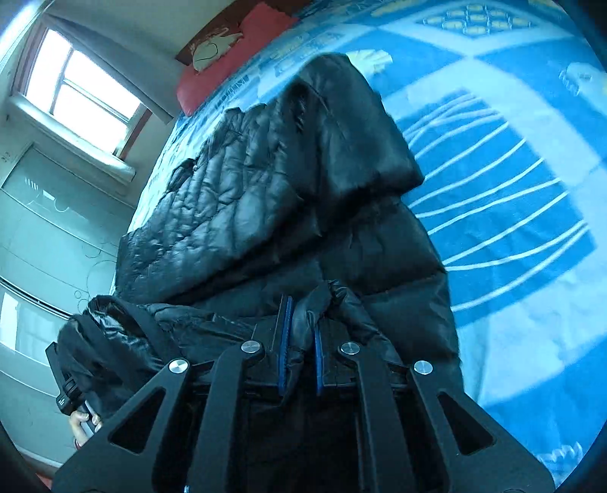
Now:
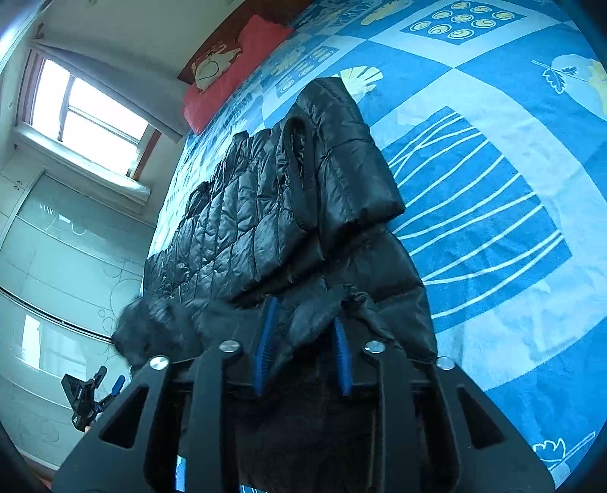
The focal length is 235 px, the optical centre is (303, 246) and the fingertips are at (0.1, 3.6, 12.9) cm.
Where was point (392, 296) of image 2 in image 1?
[405, 282]
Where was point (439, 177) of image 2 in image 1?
[457, 154]
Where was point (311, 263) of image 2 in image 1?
[304, 240]
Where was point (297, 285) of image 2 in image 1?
[284, 266]
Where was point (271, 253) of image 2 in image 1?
[256, 225]
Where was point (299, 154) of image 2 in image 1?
[298, 119]
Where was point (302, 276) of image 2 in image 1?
[292, 256]
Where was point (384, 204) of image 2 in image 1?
[400, 170]
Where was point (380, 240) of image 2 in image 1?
[393, 214]
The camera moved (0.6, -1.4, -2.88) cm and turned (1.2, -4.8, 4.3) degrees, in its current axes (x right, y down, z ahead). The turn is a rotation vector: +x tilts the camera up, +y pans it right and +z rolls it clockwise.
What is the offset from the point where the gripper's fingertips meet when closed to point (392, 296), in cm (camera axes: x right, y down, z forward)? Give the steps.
Match in image 1: (405, 282)
Lens distortion: small
Corrected for the turn = (405, 282) rotated by (-1.2, 4.8, -4.3) degrees = (432, 280)
Disparity in x = 432 − 392 = 40 px
Pixels from centre = 432 − 303 = 129 px
Depth = (focal length × move right − pixels from centre × move ahead) / disparity = (235 × 0.6 − 129 × (-2.88)) / 40 = (141 − (-371.52)) / 40 = 512.52 / 40 = 12.8 cm
Right of the camera ≈ 5.2 cm
Down from the camera ≈ 2.9 cm
Offset = (right, down, depth) − fingertips = (5.2, 2.9, 12.8) − (0.1, 3.6, 12.9) = (5.1, -0.7, -0.1) cm
Between the fingers? no
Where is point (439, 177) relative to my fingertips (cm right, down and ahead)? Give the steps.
Match in image 1: (457, 154)
Lens distortion: too large to triangulate
Estimated depth ≈ 13.2 cm
Right of the camera ≈ 9.1 cm
Down from the camera ≈ -4.6 cm
Offset = (right, down, depth) − fingertips = (9.1, -4.6, 13.2) − (0.1, 3.6, 12.9) = (9.0, -8.2, 0.3) cm
Between the fingers? no
